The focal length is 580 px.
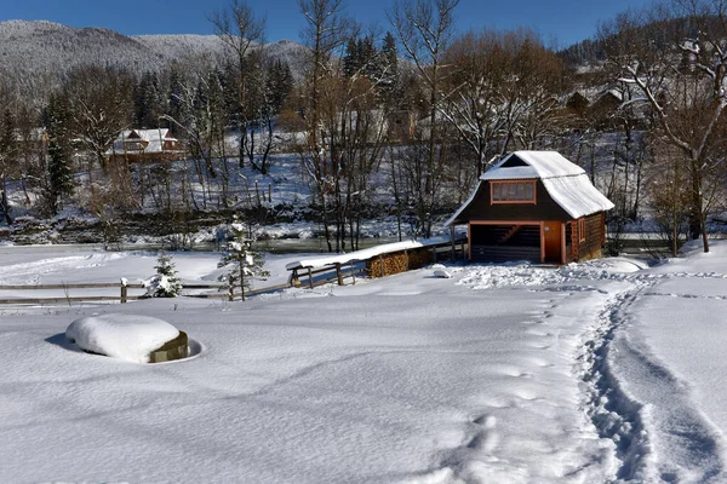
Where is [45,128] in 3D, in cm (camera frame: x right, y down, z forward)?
(-3748, -1335, 6800)

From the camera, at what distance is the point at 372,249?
2362 cm

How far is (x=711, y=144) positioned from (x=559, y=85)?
51.9 feet

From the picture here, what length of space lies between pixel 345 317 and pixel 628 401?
19.5 feet

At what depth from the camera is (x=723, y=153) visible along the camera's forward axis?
1281 inches

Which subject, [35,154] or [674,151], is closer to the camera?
[674,151]

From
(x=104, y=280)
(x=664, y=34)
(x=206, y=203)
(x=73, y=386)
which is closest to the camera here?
(x=73, y=386)

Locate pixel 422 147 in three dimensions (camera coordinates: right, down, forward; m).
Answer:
(4.88, -7.90, 47.94)

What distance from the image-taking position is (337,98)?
3375 cm

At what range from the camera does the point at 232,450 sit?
197 inches

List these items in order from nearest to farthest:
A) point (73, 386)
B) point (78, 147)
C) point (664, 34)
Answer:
point (73, 386), point (664, 34), point (78, 147)

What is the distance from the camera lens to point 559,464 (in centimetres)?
521

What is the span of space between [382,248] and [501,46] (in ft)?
75.3

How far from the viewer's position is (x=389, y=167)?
57.9 m

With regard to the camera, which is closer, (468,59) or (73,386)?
(73,386)

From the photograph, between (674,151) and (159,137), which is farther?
(159,137)

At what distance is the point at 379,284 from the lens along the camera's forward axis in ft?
68.2

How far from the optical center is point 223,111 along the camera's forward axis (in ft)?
212

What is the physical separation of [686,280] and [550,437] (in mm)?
15419

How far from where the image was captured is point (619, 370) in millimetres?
7902

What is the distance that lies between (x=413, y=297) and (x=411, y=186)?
114 ft

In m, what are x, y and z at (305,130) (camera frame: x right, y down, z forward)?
(-3.68, -7.16, 36.88)

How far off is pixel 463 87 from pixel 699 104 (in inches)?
535
